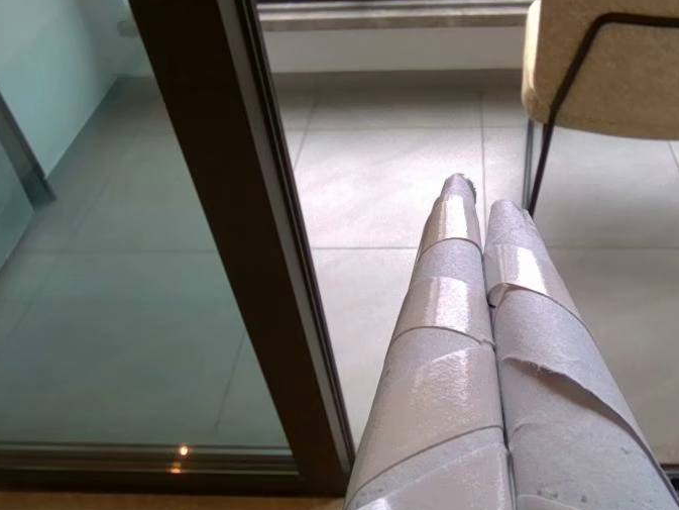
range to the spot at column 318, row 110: 2.119 m.
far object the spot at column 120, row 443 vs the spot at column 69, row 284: The spot at column 120, row 443.
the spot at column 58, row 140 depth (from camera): 0.702 m.
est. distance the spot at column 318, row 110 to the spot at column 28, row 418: 1.303 m.
